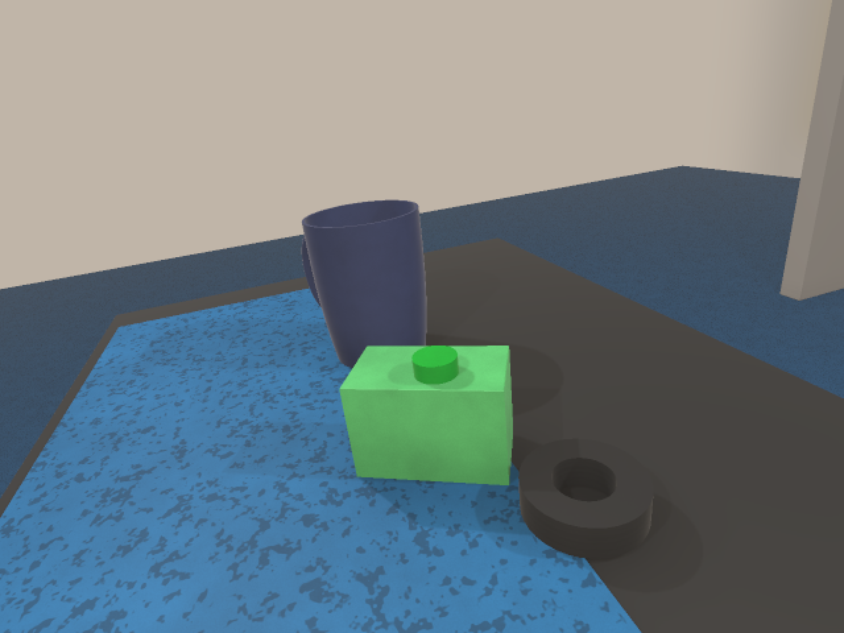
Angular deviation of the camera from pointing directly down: 67 degrees
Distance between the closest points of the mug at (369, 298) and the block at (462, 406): 2.9 inches
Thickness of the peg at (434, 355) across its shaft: 1.0 inches
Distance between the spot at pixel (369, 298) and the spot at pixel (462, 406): 6.0 inches
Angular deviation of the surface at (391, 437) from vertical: 0 degrees
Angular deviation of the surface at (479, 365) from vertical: 90 degrees
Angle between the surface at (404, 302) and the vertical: 3 degrees
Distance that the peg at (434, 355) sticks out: 0.4 inches
